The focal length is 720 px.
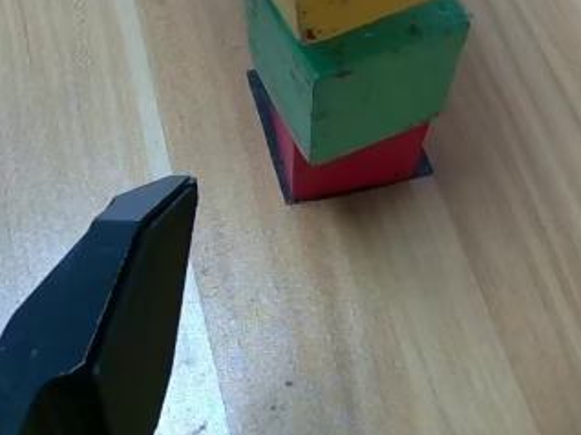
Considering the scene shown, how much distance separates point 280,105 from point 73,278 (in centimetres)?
10.6

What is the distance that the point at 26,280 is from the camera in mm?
215

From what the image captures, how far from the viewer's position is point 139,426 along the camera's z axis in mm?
96

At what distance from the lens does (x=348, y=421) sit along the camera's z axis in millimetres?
198

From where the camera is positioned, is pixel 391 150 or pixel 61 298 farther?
pixel 391 150

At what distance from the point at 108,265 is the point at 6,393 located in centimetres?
2.0

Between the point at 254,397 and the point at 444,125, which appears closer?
the point at 254,397

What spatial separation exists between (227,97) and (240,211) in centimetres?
4.3

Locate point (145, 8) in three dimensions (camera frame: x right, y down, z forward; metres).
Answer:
(-0.052, -0.076, 0.259)

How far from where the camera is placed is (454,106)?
24.2 centimetres

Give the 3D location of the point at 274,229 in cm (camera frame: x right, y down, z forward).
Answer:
(-0.4, 0.3, 22.2)

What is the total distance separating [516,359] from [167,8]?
0.168 metres

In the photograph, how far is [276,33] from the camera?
0.164 m

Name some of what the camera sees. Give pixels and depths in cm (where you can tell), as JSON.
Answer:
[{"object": "green block", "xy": [362, 81], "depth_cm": 16.0}, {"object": "red block", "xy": [346, 165]}]

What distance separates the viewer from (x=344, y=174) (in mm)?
216

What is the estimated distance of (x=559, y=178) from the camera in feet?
0.755

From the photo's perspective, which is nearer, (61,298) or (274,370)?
(61,298)

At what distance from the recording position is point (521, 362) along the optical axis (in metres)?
0.204
